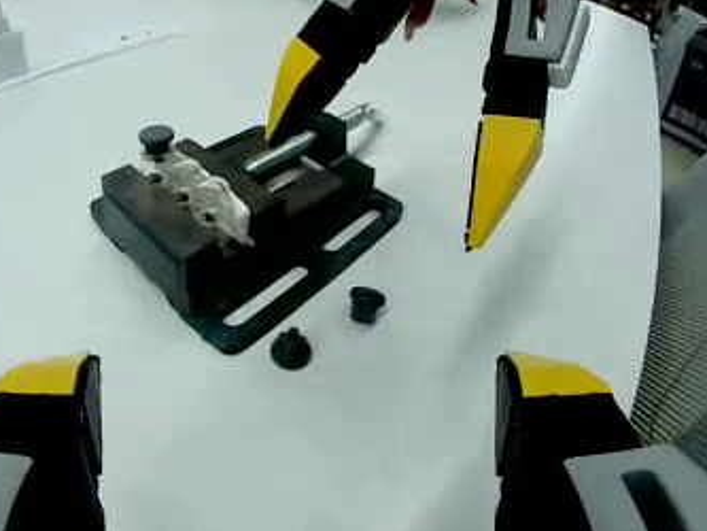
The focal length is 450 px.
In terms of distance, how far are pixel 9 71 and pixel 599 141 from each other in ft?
2.126

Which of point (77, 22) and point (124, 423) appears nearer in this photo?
point (124, 423)

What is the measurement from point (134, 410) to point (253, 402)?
0.052 meters

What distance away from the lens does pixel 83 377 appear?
0.299 ft

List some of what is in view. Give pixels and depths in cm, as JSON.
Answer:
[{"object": "vise", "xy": [296, 260], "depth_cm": 24.4}]

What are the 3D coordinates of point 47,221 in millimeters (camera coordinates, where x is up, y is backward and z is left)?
(19, -231, 187)

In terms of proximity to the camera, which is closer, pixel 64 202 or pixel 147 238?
pixel 147 238

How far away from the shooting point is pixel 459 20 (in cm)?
71.3

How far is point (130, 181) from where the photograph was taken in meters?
0.207

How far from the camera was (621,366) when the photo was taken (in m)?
0.228

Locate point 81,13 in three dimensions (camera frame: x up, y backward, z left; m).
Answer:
(0.369, -0.512, 0.411)

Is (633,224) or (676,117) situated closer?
(633,224)

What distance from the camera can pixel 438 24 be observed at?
661 millimetres

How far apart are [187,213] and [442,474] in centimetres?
16.4

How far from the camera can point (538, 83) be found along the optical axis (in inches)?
5.46

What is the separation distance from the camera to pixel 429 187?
320mm

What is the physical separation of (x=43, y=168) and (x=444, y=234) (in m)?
0.286

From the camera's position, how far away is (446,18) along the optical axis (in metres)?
0.703
